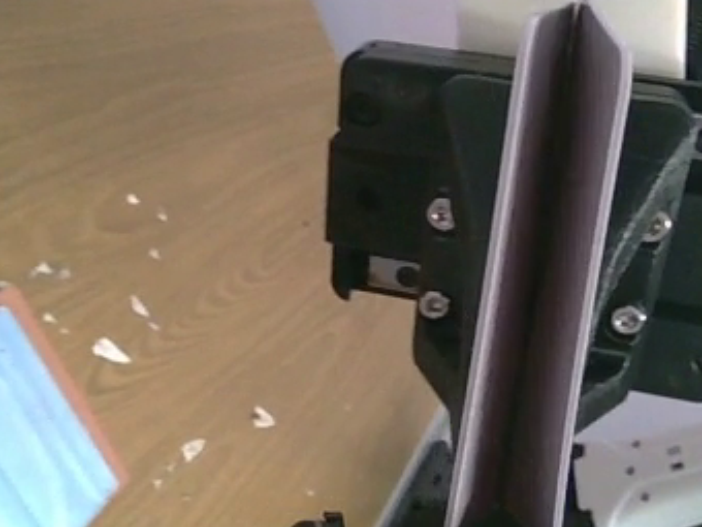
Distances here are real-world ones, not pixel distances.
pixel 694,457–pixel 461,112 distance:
39.7 cm
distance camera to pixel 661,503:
47.0 cm
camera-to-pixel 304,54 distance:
69.2 cm
